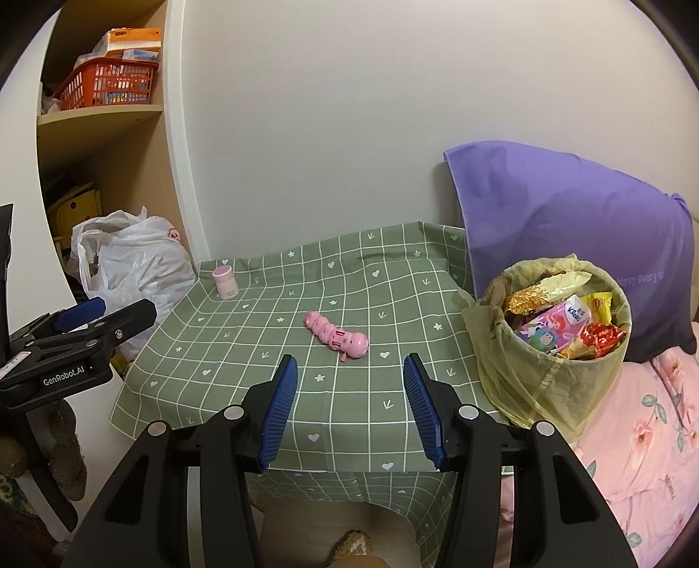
Point to the pink caterpillar toy, then give the depth in cm. -> [337, 337], 41.2 cm
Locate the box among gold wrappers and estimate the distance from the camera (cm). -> not in the image
Give the pixel coordinates of the green checked tablecloth. -> [271, 350]
Point to a yellow-green bag, then give the depth in cm. -> [551, 372], 21.3 cm
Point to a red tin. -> not in view
